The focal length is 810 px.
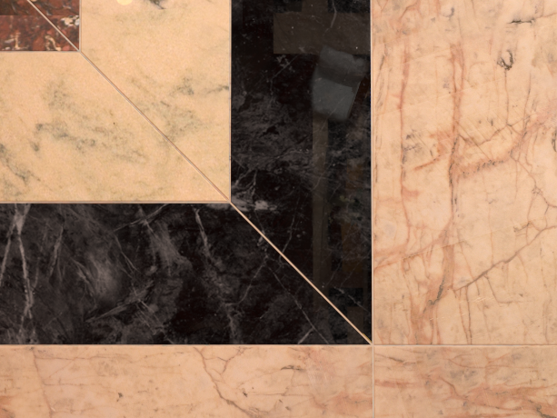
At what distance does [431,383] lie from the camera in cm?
129

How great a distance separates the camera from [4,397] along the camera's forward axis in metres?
1.29

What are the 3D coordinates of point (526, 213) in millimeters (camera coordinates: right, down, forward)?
(400, 8, 1302)

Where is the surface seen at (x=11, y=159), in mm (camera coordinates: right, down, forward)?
(-432, -80, 1299)

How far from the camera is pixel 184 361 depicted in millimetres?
1292

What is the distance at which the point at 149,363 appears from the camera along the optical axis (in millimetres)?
1291

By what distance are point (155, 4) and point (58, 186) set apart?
336 millimetres

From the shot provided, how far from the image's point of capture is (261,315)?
1295 millimetres

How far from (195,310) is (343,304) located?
237 mm

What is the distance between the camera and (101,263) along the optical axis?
1.30 metres

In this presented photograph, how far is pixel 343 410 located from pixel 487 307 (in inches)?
11.1

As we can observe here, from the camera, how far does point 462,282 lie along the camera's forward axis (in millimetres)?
1299

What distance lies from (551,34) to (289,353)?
668mm

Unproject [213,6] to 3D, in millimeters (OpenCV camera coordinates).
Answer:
(-107, -330, 1308)

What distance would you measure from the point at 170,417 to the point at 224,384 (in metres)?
0.10

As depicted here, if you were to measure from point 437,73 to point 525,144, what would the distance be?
18cm

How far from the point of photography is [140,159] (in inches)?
51.2

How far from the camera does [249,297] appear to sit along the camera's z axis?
1.30 metres
